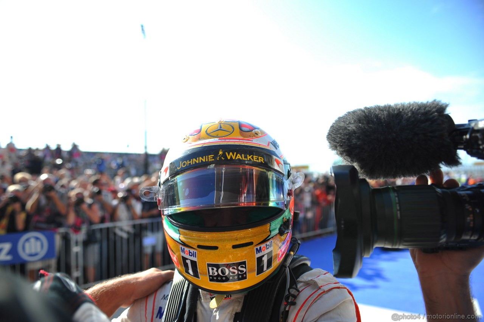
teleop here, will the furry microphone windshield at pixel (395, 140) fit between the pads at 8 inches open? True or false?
True.
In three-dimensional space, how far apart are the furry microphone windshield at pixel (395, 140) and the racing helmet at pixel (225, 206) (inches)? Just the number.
12.4
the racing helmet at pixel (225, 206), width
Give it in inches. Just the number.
11.1
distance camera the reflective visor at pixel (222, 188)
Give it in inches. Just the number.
29.2
